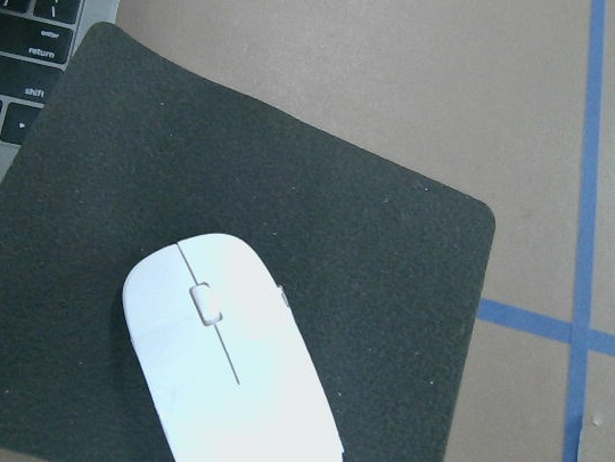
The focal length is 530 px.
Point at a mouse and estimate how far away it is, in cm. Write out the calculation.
Location: (242, 405)
Endpoints: (152, 396), (303, 341)
Span in pixels = sqrt((303 - 152)^2 + (396 - 341)^2) = 161 px
Actual span ≈ 5.7 cm
Distance = focal length * actual span / span in pixels = 530 * 5.7 / 161 = 18.8 cm
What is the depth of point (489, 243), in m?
0.249
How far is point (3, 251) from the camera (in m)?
0.194
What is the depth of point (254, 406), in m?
0.184
